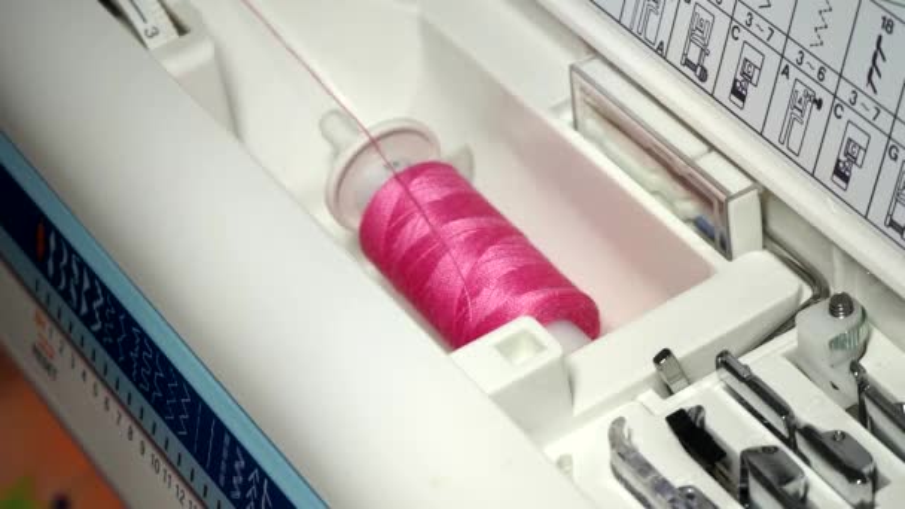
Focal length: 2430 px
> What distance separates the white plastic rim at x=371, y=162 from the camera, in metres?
0.500 metres
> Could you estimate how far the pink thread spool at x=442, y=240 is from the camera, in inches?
18.9 inches
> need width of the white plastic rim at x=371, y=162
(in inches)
1.0 inches
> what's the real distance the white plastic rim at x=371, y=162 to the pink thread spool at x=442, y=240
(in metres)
0.029 metres
